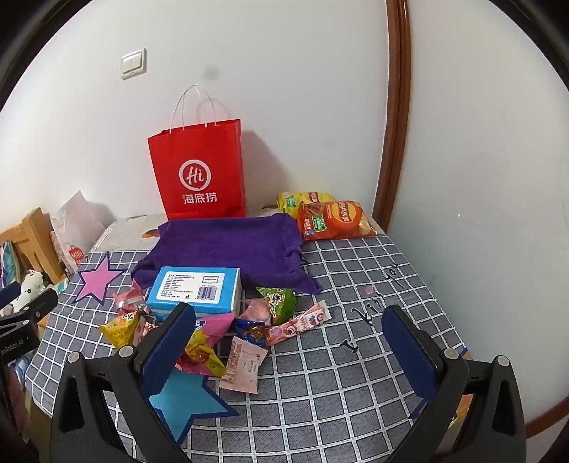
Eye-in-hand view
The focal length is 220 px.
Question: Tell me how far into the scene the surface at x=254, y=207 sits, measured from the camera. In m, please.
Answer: 0.69

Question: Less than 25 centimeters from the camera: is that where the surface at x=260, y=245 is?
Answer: No

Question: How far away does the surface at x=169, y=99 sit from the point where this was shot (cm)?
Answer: 45

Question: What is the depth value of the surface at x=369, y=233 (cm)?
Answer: 54

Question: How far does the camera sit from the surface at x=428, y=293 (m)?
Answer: 0.39

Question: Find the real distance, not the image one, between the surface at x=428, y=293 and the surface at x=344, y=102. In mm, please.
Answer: 562

